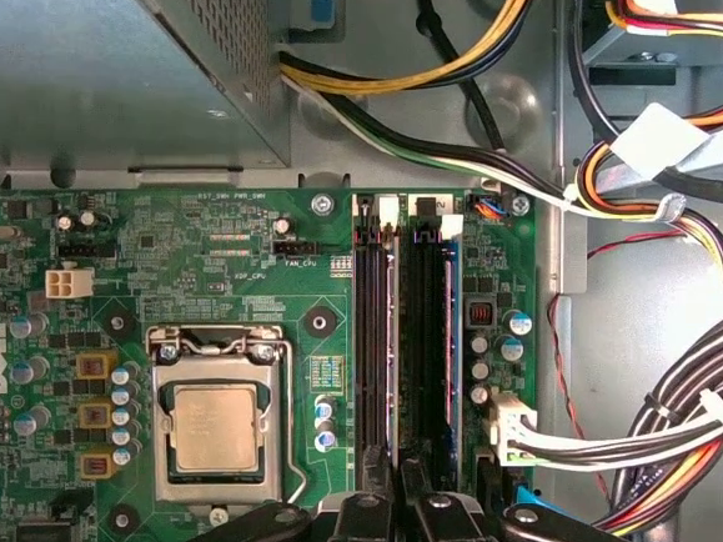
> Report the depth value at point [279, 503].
10 cm
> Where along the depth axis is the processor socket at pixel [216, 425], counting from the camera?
18 cm
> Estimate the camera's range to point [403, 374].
17 cm
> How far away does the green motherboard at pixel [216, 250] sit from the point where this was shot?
18 cm
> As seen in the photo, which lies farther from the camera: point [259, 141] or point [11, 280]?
Point [11, 280]
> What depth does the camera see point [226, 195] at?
18 cm
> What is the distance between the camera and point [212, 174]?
19 cm
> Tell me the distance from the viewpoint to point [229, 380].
18 cm
